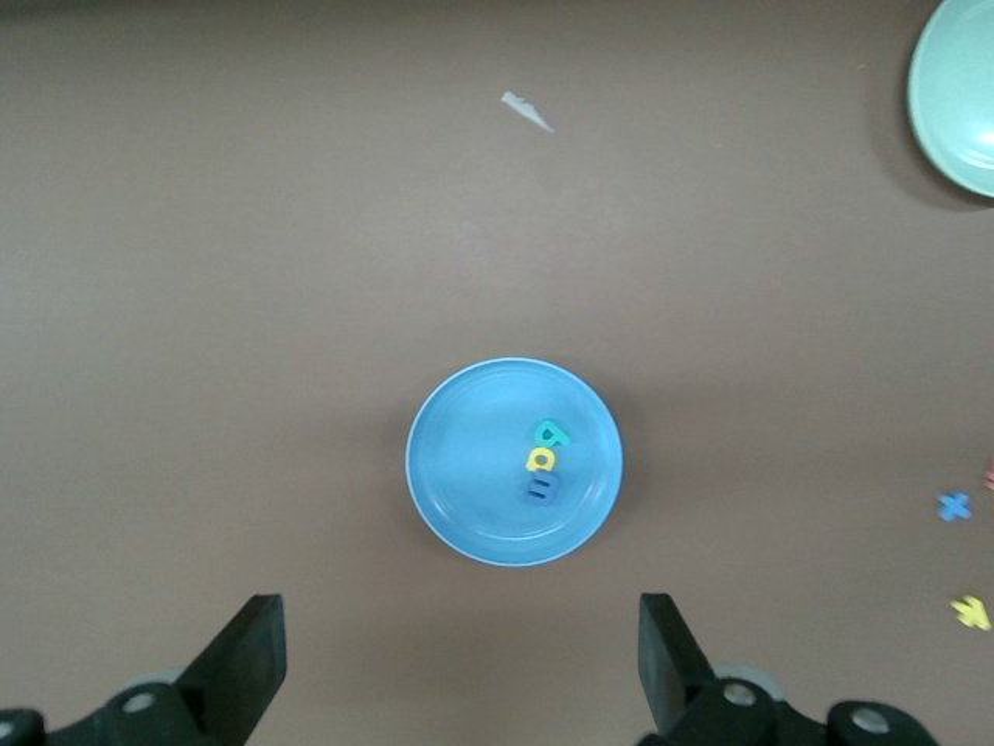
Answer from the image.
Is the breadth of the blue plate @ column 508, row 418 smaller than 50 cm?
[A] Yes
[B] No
[A] Yes
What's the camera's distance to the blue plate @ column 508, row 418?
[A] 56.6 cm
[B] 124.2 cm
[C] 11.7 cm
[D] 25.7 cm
[A] 56.6 cm
